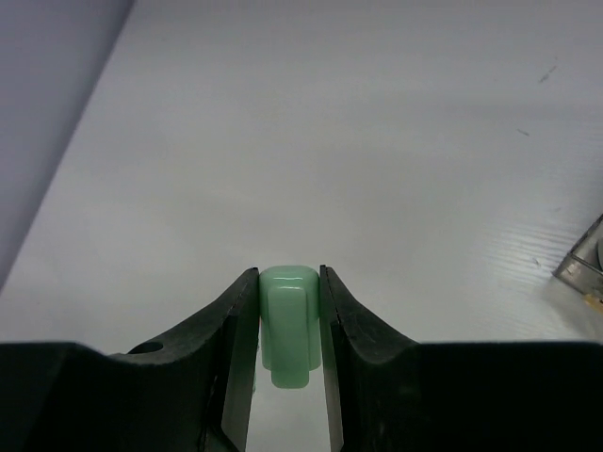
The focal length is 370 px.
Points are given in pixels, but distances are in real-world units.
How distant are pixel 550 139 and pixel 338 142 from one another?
179 mm

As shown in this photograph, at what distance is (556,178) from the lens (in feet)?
0.911

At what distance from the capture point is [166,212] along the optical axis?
1.472 feet

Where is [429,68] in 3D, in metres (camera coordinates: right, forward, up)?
(0.119, 0.351, 0.152)

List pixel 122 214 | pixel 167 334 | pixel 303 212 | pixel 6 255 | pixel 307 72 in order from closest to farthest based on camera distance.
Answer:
1. pixel 167 334
2. pixel 303 212
3. pixel 307 72
4. pixel 122 214
5. pixel 6 255

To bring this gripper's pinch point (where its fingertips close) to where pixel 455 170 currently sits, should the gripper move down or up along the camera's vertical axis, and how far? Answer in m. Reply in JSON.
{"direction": "up", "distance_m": 0.068}

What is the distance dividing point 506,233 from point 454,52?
180 millimetres

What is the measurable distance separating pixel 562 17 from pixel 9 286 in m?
0.749

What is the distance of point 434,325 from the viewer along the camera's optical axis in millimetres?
285

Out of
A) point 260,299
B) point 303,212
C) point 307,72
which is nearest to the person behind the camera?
point 260,299

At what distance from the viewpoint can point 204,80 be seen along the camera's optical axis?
1.606ft

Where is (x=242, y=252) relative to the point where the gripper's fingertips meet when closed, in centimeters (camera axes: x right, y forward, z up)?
(-5.7, 23.3, -0.5)

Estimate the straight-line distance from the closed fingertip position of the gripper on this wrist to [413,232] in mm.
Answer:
191

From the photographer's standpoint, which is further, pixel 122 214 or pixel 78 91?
pixel 78 91

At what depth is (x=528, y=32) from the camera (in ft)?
1.049

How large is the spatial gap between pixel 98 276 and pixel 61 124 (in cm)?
30.9

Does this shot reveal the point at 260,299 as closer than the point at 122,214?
Yes

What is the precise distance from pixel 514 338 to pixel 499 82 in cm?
21.3

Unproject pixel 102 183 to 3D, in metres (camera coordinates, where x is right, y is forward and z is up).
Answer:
(-0.284, 0.523, 0.065)

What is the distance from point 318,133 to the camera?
0.384 meters

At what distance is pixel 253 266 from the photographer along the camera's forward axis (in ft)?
1.221

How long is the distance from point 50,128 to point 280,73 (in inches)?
16.61

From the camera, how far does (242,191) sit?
405 mm

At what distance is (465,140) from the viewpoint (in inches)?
12.42

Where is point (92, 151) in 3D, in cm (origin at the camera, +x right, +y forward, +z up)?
(-31.7, 55.6, 11.7)

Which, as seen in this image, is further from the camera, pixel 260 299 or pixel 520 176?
pixel 520 176

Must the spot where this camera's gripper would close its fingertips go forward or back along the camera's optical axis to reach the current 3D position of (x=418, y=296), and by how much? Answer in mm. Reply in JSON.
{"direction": "forward", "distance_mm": 147}
